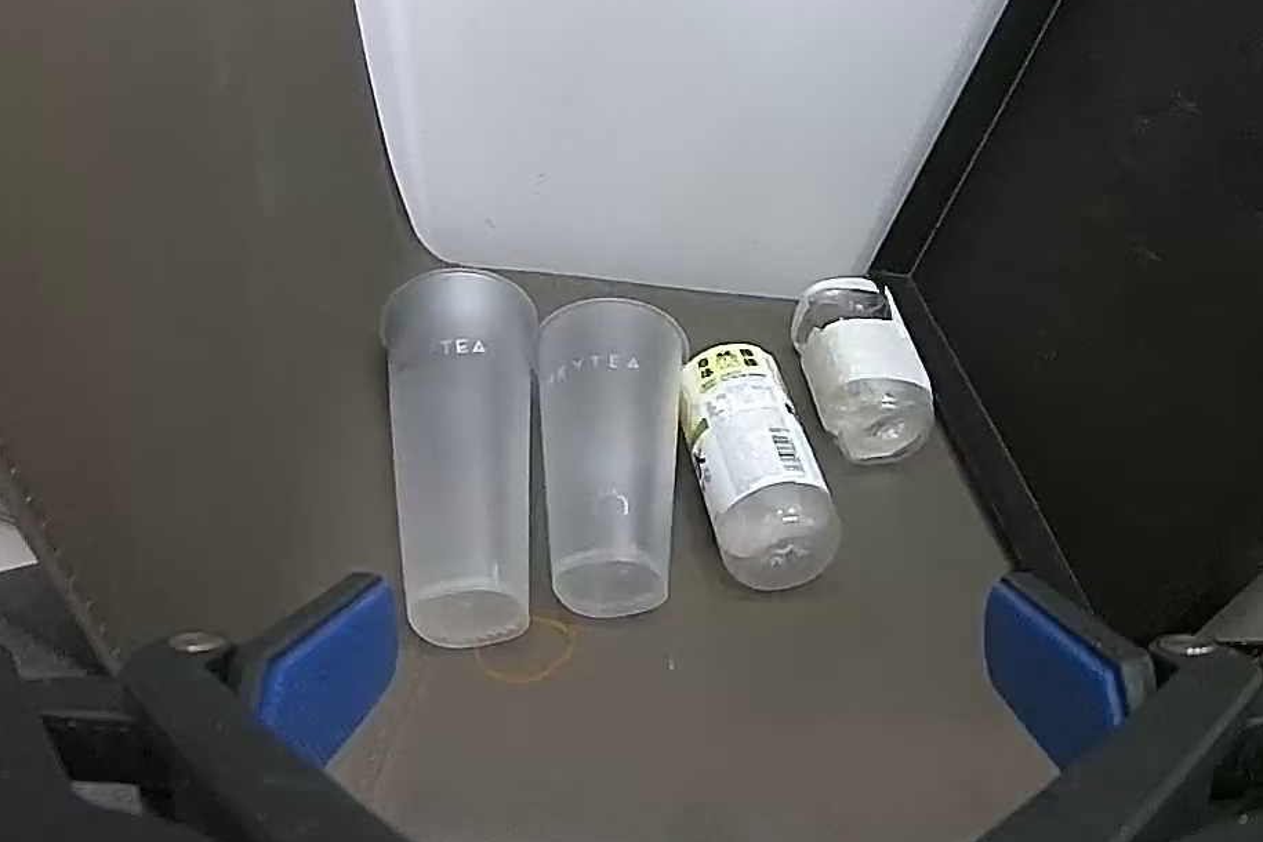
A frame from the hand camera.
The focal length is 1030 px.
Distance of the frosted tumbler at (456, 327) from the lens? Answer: Close to 49.5 cm.
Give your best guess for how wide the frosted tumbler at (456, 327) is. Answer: Roughly 6.4 cm.
